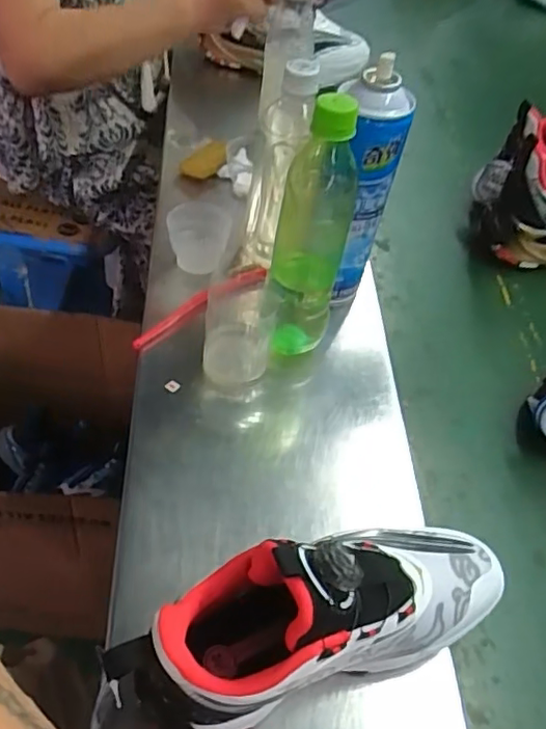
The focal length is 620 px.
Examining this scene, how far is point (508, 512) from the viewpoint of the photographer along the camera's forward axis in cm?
53.8

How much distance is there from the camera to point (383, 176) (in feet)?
1.871

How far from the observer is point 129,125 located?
0.963 m

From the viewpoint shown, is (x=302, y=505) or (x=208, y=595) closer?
(x=208, y=595)

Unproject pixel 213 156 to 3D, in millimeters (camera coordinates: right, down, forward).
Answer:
(-76, -238, 788)

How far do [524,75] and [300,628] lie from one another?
115.6 cm

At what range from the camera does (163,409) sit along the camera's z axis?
54.2 cm

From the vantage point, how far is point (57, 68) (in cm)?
77.9

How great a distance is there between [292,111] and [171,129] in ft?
1.437

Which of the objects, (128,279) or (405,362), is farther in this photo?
(128,279)

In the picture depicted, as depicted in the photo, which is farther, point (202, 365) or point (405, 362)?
point (405, 362)

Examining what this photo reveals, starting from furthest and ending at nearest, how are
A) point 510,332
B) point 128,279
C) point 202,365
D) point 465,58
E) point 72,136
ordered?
point 465,58 → point 128,279 → point 72,136 → point 510,332 → point 202,365

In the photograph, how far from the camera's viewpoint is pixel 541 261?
2.566 feet

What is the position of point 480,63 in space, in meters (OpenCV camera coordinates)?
(0.336, -0.485, 1.199)

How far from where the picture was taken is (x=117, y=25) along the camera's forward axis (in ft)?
2.381

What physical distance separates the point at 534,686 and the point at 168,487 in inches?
12.09

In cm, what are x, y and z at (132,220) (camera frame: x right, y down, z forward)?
(-22.1, -21.1, 98.4)

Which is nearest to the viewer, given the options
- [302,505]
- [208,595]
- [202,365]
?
[208,595]

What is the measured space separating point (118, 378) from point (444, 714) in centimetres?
75.8

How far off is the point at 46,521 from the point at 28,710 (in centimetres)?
53.0

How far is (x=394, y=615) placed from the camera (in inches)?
13.55

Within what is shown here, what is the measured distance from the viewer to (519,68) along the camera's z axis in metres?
1.202

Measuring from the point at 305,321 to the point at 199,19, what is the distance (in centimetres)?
41.5
